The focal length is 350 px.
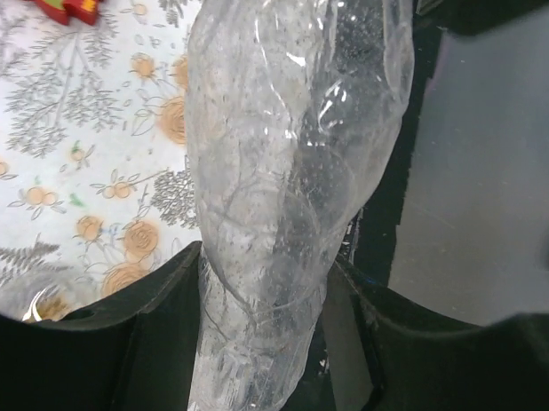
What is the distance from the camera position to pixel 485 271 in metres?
0.45

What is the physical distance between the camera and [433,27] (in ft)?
1.37

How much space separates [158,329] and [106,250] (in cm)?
22.4

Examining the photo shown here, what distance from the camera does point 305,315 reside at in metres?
0.10

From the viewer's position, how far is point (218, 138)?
0.245ft

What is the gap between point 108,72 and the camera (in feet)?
0.91

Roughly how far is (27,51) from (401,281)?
40.6 centimetres

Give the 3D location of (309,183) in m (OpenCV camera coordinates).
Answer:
(0.008, -0.005, 0.076)

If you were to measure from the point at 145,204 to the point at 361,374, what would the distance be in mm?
248

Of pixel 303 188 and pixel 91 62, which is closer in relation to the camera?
pixel 303 188

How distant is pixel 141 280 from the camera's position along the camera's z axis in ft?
0.32

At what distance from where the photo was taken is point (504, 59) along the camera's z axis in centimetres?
46.9

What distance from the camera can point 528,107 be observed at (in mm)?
487

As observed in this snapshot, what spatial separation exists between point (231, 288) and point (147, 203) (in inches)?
8.52

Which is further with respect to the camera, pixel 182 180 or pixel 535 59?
pixel 535 59

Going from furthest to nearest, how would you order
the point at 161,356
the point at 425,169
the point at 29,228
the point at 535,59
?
the point at 535,59 > the point at 425,169 > the point at 29,228 > the point at 161,356

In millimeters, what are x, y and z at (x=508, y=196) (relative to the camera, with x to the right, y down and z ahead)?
(311, -12, 466)

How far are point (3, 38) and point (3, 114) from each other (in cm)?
5.6

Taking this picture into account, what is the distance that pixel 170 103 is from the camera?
0.966 ft

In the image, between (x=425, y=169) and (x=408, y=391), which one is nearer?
(x=408, y=391)

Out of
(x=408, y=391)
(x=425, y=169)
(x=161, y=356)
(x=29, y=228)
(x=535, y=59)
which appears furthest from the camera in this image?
(x=535, y=59)

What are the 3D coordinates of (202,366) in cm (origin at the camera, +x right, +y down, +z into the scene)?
(-2.4, 5.4, 11.5)
